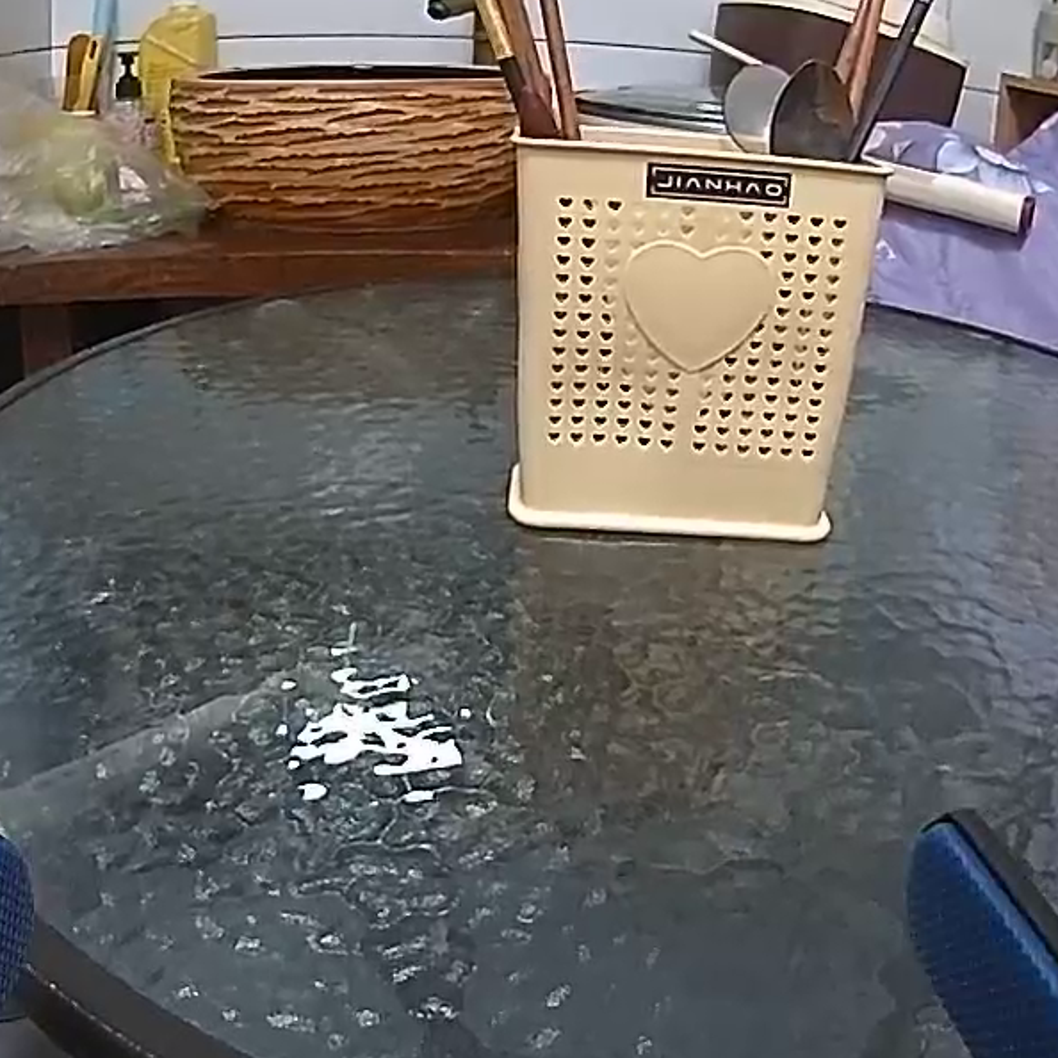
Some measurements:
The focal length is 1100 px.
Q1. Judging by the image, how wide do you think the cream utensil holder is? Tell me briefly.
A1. Measured across, the cream utensil holder comes to 0.130 m.

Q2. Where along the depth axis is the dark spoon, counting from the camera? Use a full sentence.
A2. Relative to the camera, the dark spoon sits at a depth of 0.401 m.

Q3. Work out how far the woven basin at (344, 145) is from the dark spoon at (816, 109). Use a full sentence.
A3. The Euclidean distance from the woven basin to the dark spoon measures 0.581 m.

